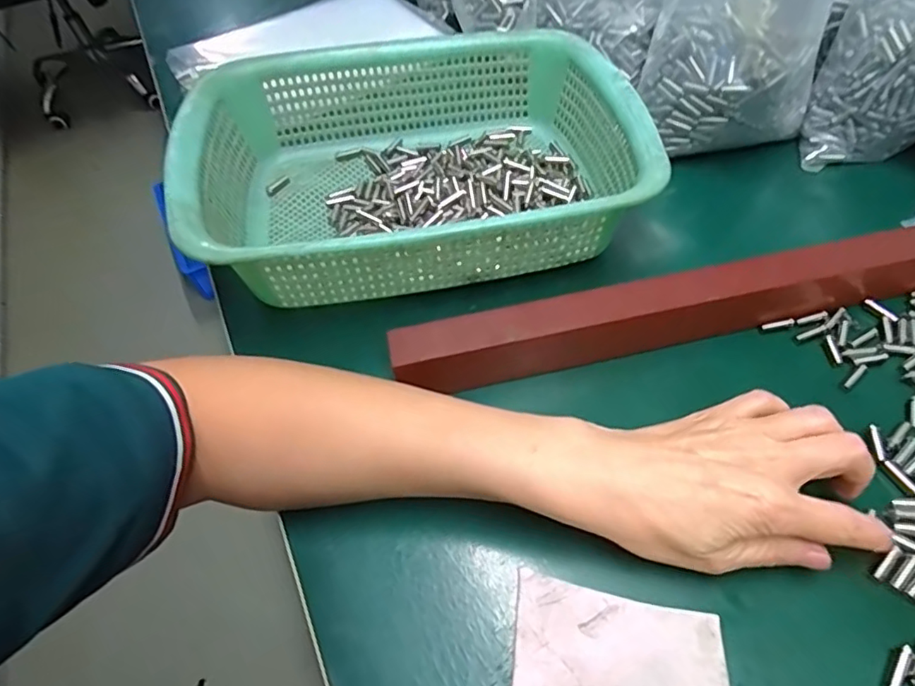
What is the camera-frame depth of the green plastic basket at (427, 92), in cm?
39.4
